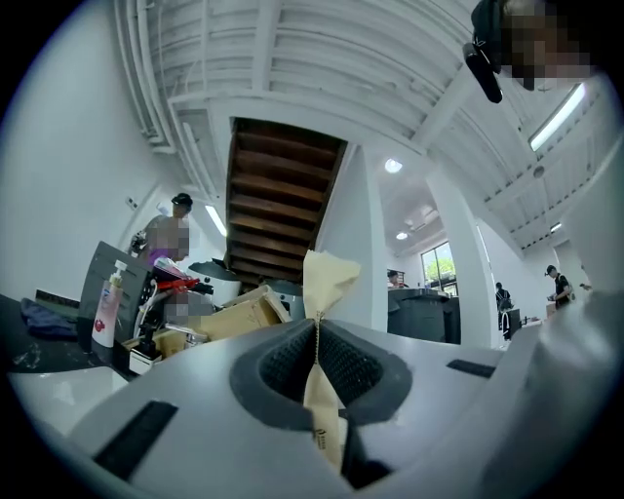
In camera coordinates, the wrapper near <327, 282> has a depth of 12 cm.
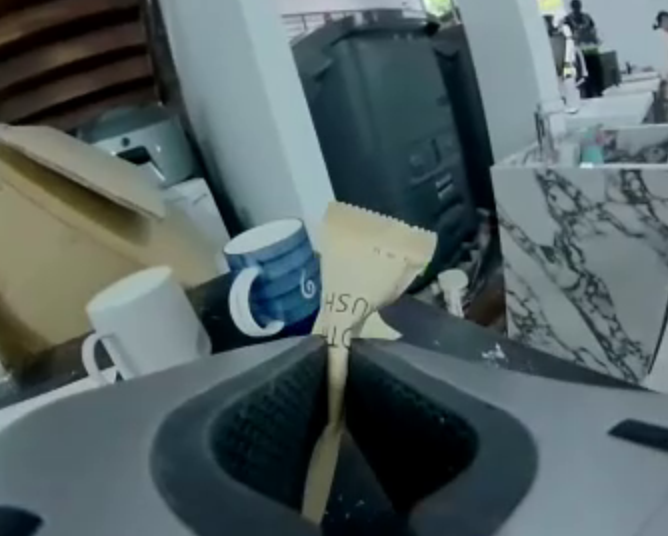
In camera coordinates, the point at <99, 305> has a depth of 22 cm.
